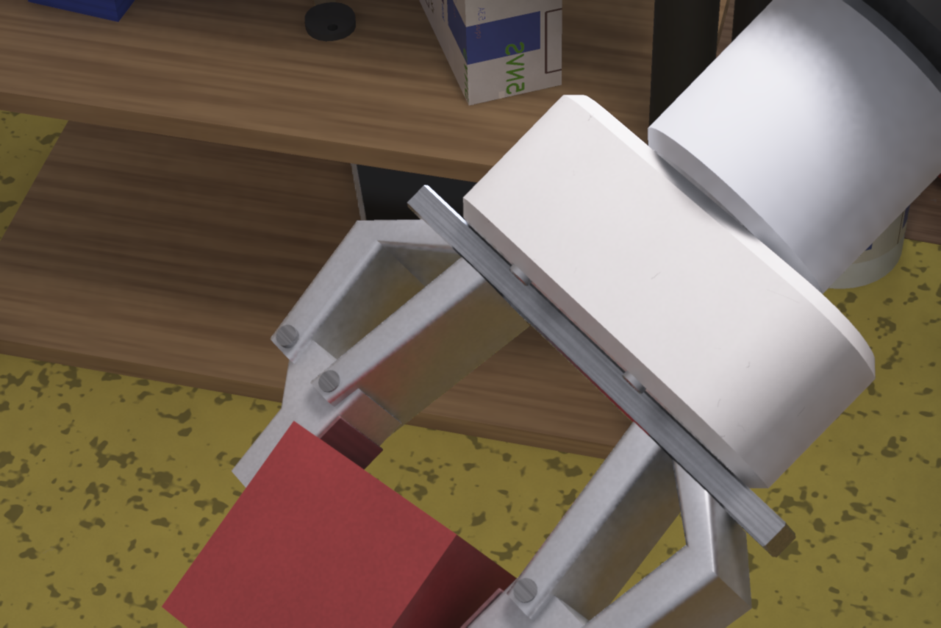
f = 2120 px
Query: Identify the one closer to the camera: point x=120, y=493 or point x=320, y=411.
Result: point x=320, y=411
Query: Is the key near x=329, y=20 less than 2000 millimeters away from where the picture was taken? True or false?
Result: true
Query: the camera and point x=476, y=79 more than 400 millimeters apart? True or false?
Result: true
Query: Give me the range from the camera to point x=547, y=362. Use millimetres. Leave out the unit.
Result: 878
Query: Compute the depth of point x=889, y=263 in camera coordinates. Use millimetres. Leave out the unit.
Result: 916
